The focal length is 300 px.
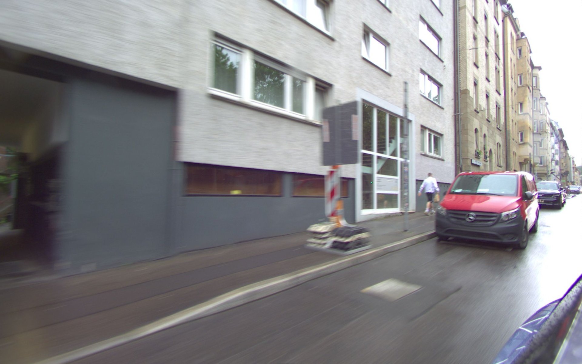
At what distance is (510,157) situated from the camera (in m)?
31.6

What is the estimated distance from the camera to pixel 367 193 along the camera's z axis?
1528 centimetres

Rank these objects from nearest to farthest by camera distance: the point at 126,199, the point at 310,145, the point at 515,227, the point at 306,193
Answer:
the point at 126,199 < the point at 515,227 < the point at 310,145 < the point at 306,193

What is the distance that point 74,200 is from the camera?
463 cm

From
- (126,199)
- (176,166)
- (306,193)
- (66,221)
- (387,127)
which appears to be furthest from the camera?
(387,127)

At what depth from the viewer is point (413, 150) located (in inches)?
540

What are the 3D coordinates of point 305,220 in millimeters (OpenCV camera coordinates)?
(515, 1145, 8499)

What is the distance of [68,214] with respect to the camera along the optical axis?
15.0 ft

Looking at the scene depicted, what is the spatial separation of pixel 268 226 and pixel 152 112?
3.65 m

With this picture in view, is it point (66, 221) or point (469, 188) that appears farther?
point (469, 188)

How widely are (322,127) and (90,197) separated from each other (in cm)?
460

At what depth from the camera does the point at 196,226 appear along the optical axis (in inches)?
243

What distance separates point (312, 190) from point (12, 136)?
33.9 feet

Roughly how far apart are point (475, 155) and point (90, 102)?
23100mm

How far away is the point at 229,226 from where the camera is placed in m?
6.73

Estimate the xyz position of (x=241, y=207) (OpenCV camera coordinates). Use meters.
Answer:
(-1.06, 0.64, 6.96)

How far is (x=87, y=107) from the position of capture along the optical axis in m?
4.81

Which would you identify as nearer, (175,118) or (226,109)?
(175,118)

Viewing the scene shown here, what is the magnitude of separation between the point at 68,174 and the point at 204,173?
8.73 feet

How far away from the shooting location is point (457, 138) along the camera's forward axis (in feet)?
68.4

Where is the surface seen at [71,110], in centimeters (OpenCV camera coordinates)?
(-334, -101, 465)

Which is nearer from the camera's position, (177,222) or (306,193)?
(177,222)

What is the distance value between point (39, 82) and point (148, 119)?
1.90m
